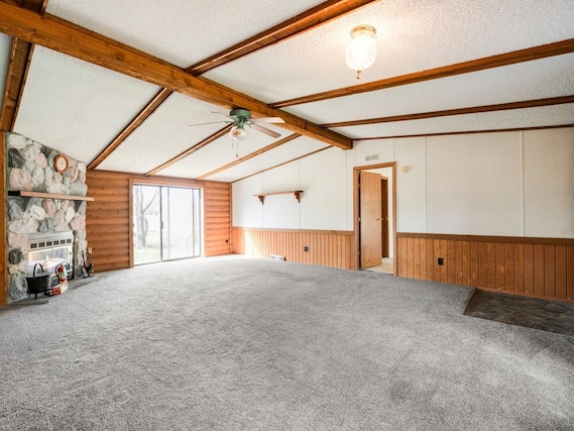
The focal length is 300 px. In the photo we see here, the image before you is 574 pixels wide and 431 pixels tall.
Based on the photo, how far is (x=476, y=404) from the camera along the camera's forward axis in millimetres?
1966

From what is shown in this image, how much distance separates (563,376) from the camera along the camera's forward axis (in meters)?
2.30

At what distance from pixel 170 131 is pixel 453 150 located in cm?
467

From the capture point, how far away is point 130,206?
672cm

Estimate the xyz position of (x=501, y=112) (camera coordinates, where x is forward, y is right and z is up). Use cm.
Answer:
(391, 269, 129)

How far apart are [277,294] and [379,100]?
2.97 metres

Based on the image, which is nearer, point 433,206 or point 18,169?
point 18,169

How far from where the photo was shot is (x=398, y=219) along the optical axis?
5781 mm

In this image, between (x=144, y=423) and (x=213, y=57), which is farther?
(x=213, y=57)

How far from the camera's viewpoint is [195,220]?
27.6 feet

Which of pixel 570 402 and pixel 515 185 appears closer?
pixel 570 402

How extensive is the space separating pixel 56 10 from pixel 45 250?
4.02 metres

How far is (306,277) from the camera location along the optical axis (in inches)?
224

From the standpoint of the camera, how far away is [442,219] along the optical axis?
17.5ft

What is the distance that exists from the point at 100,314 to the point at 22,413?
74.3 inches

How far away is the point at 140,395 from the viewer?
197 centimetres

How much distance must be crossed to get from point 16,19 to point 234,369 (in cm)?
293

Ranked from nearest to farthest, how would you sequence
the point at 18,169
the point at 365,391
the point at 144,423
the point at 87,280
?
1. the point at 144,423
2. the point at 365,391
3. the point at 18,169
4. the point at 87,280

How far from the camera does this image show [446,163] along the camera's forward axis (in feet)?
17.3

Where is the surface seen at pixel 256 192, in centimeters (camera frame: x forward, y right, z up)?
(843, -87, 65)

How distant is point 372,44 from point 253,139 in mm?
3643

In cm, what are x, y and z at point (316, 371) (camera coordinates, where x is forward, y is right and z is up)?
(230, 22, -119)

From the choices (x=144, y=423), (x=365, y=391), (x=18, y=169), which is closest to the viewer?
(x=144, y=423)
